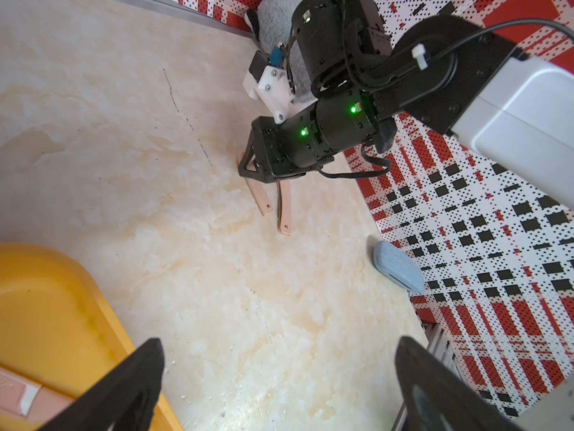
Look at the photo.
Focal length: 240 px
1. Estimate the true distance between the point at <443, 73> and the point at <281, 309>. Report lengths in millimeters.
I get 289 mm.
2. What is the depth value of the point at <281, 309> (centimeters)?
Looks like 33.0 cm.
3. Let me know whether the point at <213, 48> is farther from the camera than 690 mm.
no
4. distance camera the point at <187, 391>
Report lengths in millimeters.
It's about 233 mm away.
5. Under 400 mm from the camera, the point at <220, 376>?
yes
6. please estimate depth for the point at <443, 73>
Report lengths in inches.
It's 6.6 in away.
